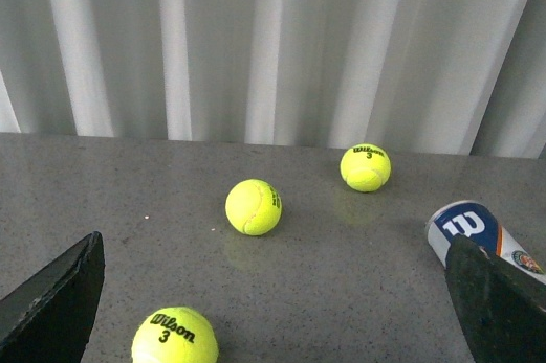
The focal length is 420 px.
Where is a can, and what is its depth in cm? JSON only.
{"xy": [467, 219], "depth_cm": 42.1}
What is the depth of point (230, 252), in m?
0.483
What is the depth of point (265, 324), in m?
0.401
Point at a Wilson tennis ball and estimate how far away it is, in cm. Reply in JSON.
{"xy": [365, 162], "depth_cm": 57.5}
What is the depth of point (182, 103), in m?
0.675
